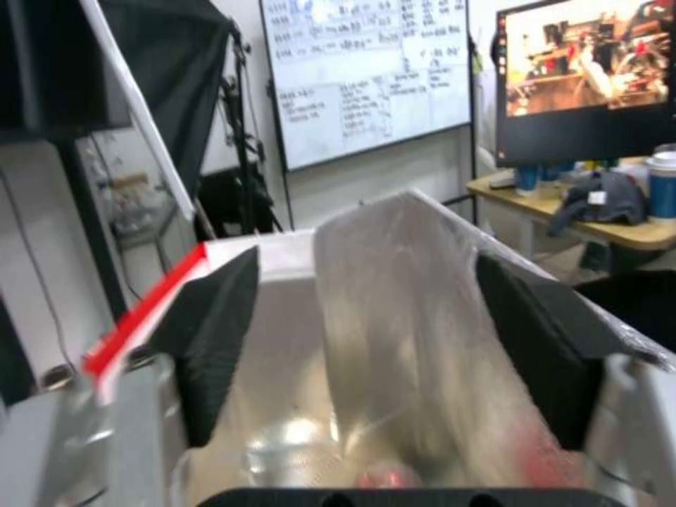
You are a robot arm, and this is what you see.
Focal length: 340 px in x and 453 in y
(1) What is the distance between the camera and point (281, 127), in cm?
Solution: 218.1 cm.
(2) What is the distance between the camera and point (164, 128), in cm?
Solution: 99.3 cm.
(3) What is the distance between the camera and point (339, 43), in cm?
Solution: 216.5 cm.
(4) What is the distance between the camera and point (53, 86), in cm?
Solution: 77.0 cm.
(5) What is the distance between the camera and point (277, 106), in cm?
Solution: 215.0 cm.
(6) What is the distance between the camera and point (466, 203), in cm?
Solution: 288.5 cm.
